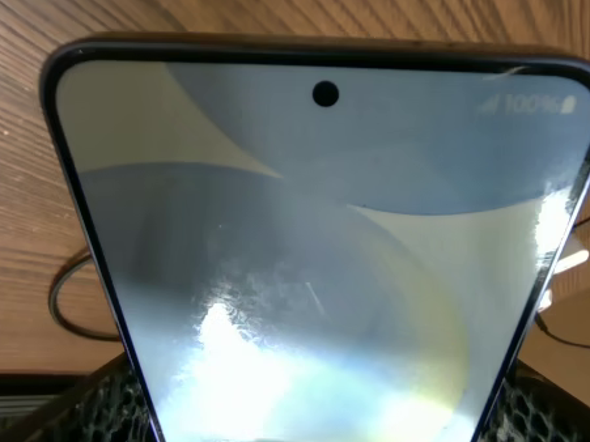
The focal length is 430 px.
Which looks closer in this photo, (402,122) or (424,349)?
(402,122)

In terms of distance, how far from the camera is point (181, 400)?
0.296 ft

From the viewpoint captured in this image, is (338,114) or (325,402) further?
(325,402)

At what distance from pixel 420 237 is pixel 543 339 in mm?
908

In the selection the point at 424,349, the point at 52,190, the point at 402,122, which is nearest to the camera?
the point at 402,122

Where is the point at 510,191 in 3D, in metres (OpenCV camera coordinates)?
(0.032, -0.004, 0.060)

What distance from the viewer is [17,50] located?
0.153 metres

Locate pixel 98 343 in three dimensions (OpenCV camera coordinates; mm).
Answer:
(-171, 107, 383)

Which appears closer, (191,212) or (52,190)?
(191,212)

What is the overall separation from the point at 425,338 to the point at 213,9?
0.137 meters

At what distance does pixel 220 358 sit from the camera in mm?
84

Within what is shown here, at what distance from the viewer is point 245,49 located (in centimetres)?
5.6

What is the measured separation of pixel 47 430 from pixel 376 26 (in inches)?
6.84

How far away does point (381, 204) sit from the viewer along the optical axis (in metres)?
0.064

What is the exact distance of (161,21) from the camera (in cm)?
15.5

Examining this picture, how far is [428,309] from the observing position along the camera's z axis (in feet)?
0.241

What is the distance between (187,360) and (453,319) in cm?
5.1

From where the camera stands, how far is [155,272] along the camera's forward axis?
0.075 m

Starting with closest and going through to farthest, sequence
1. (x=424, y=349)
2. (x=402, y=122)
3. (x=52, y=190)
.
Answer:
(x=402, y=122)
(x=424, y=349)
(x=52, y=190)

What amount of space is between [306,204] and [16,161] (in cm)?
18.0

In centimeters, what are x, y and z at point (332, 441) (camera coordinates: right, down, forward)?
(0.9, 5.0, 9.5)

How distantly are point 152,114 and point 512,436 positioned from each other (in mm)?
88

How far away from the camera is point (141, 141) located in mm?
63
